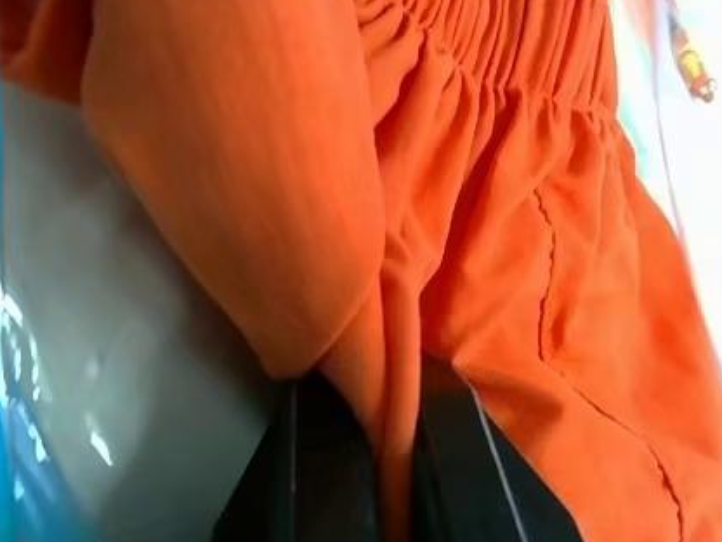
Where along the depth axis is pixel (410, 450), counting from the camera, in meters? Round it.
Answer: Somewhere near 0.07 m.
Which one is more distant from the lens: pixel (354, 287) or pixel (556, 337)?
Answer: I'd go with pixel (556, 337).
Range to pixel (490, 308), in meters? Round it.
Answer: Depth: 0.10 m.
